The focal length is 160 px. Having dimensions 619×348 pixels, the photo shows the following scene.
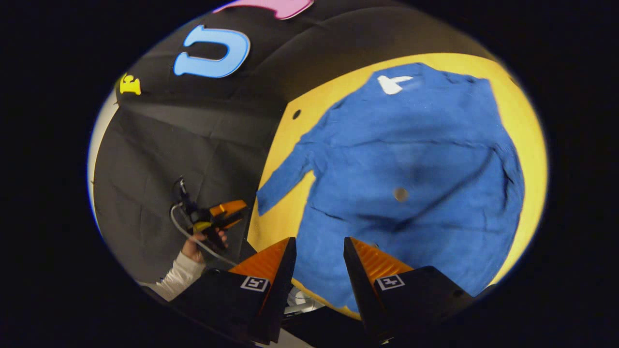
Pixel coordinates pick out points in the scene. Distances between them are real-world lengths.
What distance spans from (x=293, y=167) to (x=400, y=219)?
0.36m

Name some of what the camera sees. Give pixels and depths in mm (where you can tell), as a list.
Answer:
- yellow wooden tabletop (524,111)
- blue knitted garment (410,193): 199 mm

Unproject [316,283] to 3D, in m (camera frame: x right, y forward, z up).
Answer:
(0.014, 0.267, -0.263)

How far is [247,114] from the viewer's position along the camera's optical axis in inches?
29.06

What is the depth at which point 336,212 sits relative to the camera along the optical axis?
299 millimetres

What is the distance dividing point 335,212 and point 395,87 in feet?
1.20

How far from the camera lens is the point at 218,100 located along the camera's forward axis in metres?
0.60

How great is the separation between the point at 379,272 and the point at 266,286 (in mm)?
72

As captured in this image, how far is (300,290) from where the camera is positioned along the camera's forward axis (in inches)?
12.20

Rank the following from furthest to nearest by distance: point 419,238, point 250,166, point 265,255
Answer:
1. point 250,166
2. point 419,238
3. point 265,255

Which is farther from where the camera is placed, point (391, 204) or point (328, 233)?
point (328, 233)

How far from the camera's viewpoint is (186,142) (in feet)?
2.04

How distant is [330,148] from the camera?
0.38 meters

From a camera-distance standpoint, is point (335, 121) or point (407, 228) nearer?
point (407, 228)

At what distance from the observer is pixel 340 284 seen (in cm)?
21.7

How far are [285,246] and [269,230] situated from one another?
1.362 feet

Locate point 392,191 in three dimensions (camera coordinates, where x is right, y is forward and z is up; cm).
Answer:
(13.2, 22.3, -2.5)

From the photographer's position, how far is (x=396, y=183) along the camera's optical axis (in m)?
0.22
